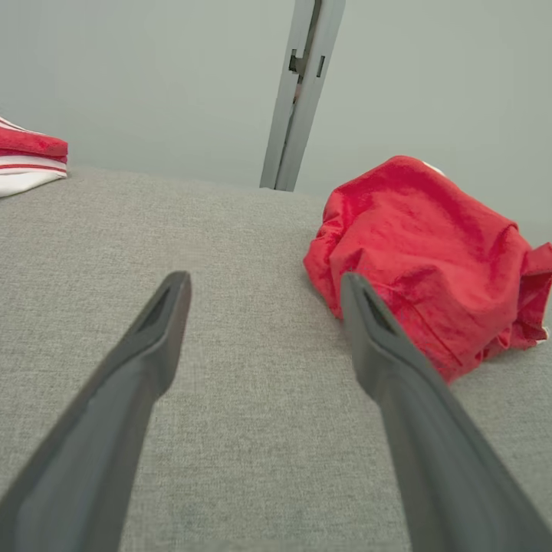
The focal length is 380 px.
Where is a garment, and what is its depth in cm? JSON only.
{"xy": [459, 277], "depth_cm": 22.0}
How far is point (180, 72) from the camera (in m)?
0.633
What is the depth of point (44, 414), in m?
0.182
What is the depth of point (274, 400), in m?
0.211
